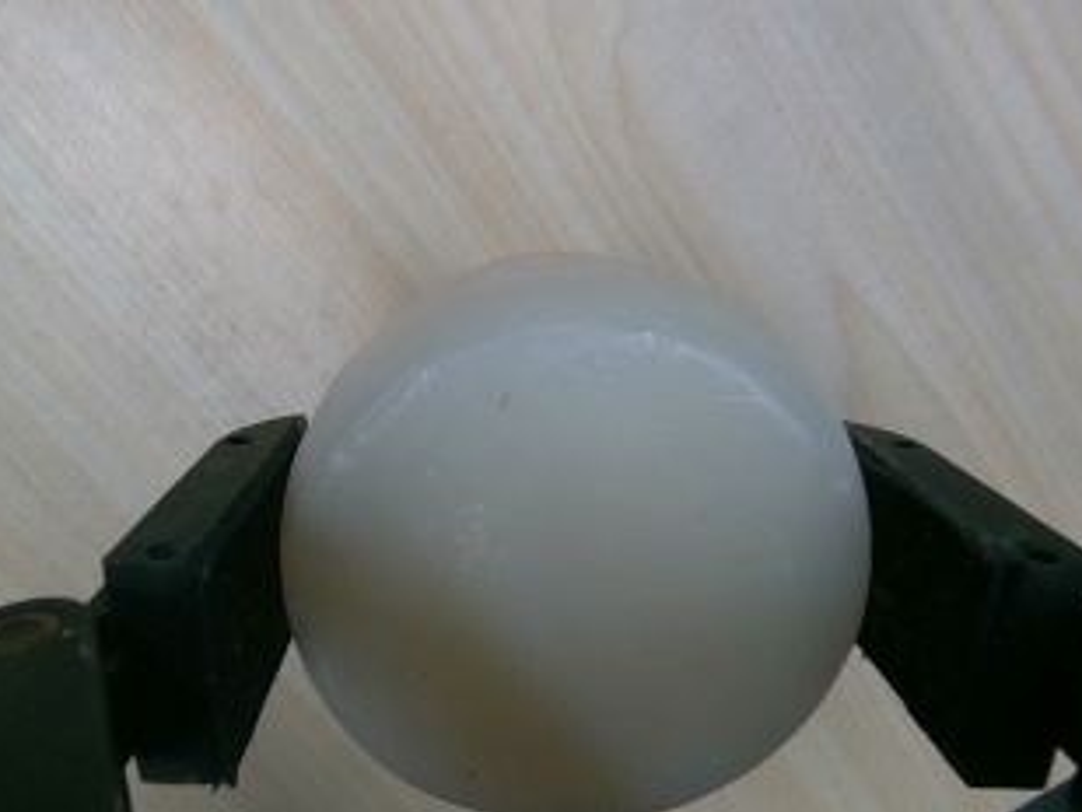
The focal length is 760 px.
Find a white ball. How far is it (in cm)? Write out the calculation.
Pixel: (576, 533)
Endpoints: (285, 539), (866, 539)
Apparent span = 866 - 285 = 581 px
Real span: about 6.2 cm
Distance = focal length * real span / apparent span = 760 * 6.2 / 581 = 8.1 cm
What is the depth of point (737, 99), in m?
0.147
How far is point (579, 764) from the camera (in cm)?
8.2
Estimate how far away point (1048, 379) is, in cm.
16.4
